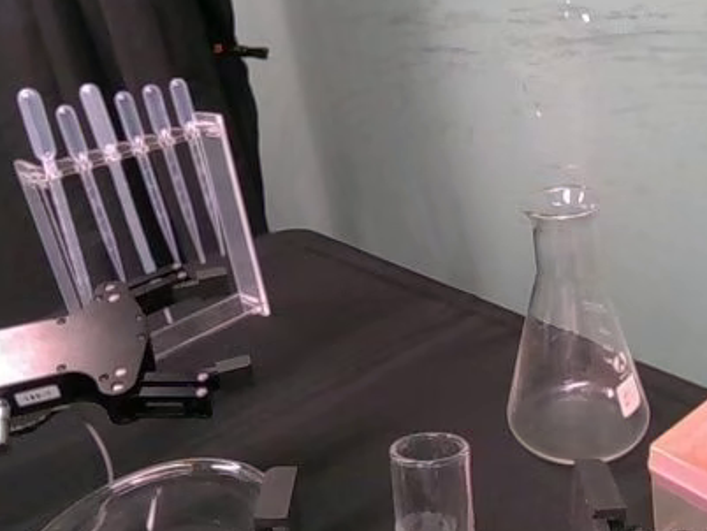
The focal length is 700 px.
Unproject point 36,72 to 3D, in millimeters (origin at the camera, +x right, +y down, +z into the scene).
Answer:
(-476, -290, 1057)

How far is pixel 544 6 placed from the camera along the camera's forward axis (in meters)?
0.773

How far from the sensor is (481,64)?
89.9 centimetres

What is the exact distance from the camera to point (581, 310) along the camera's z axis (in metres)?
0.382

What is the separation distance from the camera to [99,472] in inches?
19.22

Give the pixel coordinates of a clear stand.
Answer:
[145,215]

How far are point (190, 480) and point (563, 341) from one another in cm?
21.8

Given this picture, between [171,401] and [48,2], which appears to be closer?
[171,401]

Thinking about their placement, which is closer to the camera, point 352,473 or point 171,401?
point 171,401

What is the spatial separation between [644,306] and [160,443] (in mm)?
582

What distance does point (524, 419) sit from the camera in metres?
0.410

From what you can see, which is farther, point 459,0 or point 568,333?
point 459,0

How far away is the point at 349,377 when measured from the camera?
1.760ft

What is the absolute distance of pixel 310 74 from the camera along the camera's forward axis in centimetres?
129.2

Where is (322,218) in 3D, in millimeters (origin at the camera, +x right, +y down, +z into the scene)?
(-63, -100, 1480)

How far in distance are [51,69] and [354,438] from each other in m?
0.835

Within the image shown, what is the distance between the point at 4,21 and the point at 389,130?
599 millimetres

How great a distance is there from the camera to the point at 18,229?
1.169 metres
